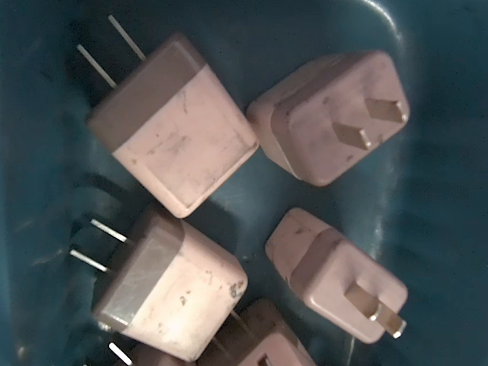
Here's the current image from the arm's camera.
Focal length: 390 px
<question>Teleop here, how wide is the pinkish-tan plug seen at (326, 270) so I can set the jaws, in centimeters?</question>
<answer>around 2.5 centimeters</answer>
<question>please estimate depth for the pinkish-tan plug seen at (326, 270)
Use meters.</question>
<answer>around 0.133 meters</answer>
